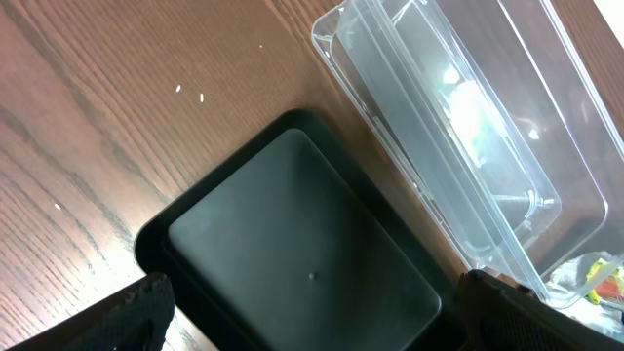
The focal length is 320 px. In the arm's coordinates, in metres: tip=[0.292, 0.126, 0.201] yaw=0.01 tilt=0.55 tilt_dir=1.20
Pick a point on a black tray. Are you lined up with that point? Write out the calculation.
Black tray: at (295, 262)
Where the gripper would land: (262, 223)
Gap right in the image ~ 0.032 m
Gap up in the image ~ -0.037 m
Image right, in the arm's axes = (cos(yaw), sin(yaw)) = (cos(0.01), sin(0.01)) = (1.000, 0.010)
Image up, in the arm's axes = (-sin(yaw), cos(yaw)) = (-0.010, 1.000)
Move = gap right * image right + gap up * image up = 0.032 * (1.000, 0.010) + (-0.037) * (-0.010, 1.000) = (0.032, -0.037) m
New position = tip + move = (0.292, 0.126) + (0.032, -0.037) = (0.324, 0.089) m
Length of the move = sqrt(0.032**2 + (-0.037)**2) = 0.049 m
Lined up (within 0.02 m)? 0.049 >= 0.02, so no
